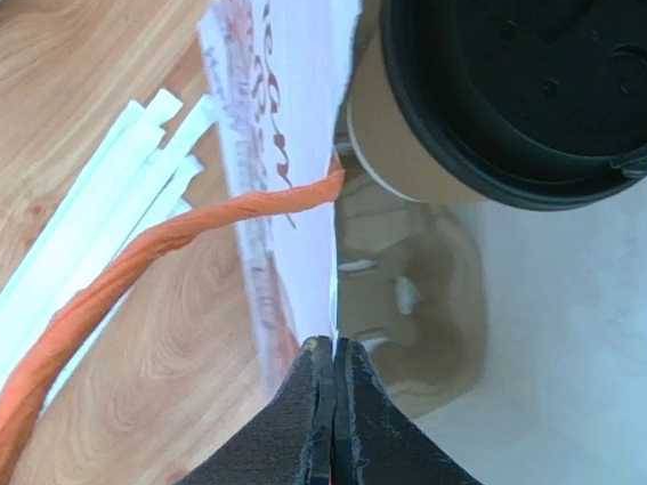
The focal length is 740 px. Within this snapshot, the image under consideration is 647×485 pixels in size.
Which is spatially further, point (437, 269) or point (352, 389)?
point (437, 269)

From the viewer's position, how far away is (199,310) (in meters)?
0.433

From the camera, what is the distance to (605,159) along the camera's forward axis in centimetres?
17.9

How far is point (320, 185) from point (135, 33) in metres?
0.334

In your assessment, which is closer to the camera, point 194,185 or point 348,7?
point 348,7

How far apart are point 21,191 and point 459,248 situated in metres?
0.254

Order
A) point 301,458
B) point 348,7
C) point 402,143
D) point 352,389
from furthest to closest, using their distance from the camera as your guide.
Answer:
point 402,143 → point 348,7 → point 352,389 → point 301,458

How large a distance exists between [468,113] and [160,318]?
297 millimetres

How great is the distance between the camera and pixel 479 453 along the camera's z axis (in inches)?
13.27

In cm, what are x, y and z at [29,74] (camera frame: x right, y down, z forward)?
(-17.1, -9.7, 43.7)

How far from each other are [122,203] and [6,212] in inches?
2.72

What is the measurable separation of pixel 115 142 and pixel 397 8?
0.288 meters

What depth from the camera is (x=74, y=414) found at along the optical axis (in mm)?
433

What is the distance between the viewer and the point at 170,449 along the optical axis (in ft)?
1.417

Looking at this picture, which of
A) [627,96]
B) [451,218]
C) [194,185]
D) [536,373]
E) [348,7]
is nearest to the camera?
[348,7]

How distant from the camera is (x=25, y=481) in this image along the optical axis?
433 mm

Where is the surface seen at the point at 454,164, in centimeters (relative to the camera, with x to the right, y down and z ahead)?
(3.3, -1.9, 18.4)

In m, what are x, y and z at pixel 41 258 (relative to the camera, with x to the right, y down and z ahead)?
(-0.164, 0.010, 0.433)

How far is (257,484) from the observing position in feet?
0.253

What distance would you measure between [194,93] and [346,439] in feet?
1.208

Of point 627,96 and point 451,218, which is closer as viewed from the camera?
point 627,96

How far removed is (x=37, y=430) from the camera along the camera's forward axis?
43.3 cm

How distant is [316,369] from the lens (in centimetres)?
12.3
